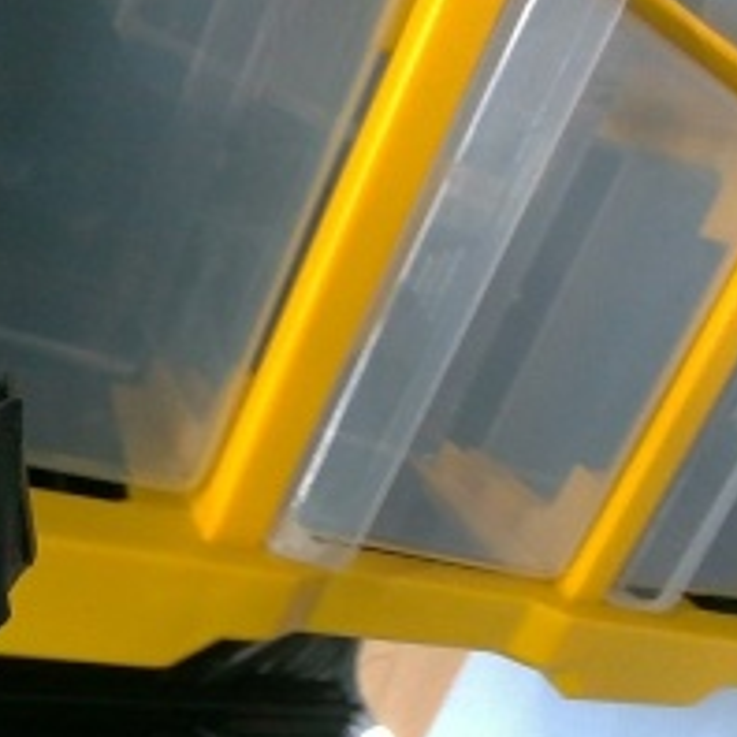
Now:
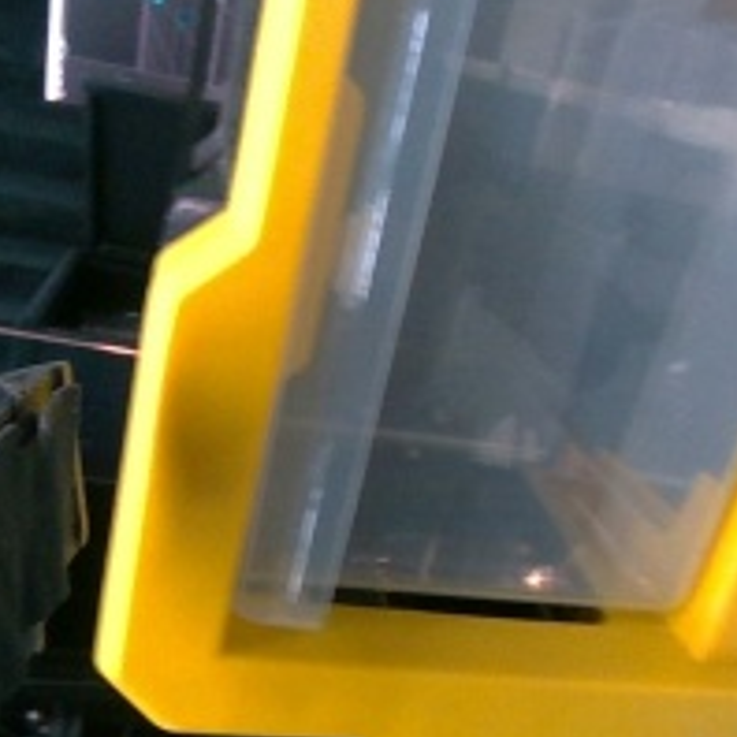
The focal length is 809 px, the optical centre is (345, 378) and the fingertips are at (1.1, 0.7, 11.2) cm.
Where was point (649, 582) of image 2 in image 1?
[177, 464]
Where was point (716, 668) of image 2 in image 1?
[222, 549]
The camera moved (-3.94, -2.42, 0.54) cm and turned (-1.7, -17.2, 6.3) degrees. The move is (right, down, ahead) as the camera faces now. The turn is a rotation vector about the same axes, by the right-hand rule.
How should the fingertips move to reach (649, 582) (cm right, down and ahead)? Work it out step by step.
Same point in image 1: (177, 464)
Lens distortion: small
Without the rotation = (177, 464) rotated by (1.7, 17.2, -6.3) degrees = (431, 443)
Shift in x = 431 - 649 = -218 px
Pixels from centre = 431 - 345 = 86 px
Depth = (focal length * move right - pixels from centre * move ahead) / shift = (809 * (-3.94) - 86 * 0.54) / (-218) = (-3187.46 - 46.44) / (-218) = -3233.9 / (-218) = 14.8 cm
Right of the camera = (x - centre x) * depth / focal length = (649 - 345) * 14.8 / 809 = 5.6 cm
Down from the camera = (y - centre y) * depth / focal length = (582 - 378) * 14.8 / 809 = 3.7 cm
From the fingertips = (right, down, depth) - fingertips = (5.6, 3.7, 14.8) - (1.1, 0.7, 11.2) = (4.5, 3.0, 3.6) cm
Is that point where the fingertips would close? no
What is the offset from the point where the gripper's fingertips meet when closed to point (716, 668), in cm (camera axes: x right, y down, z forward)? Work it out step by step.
Same point in image 1: (222, 549)
Lens distortion: small
Without the rotation = (222, 549) rotated by (1.7, 17.2, -6.3) degrees = (484, 523)
Shift in x = 484 - 716 = -232 px
Pixels from centre = 484 - 345 = 139 px
Depth = (focal length * move right - pixels from centre * move ahead) / shift = (809 * (-3.94) - 139 * 0.54) / (-232) = (-3187.46 - 75.06) / (-232) = -3262.52 / (-232) = 14.1 cm
Right of the camera = (x - centre x) * depth / focal length = (716 - 345) * 14.1 / 809 = 6.5 cm
Down from the camera = (y - centre y) * depth / focal length = (668 - 378) * 14.1 / 809 = 5.1 cm
From the fingertips = (right, down, depth) - fingertips = (6.5, 5.1, 14.1) - (1.1, 0.7, 11.2) = (5.4, 4.4, 2.9) cm
Is that point where the fingertips would close? no
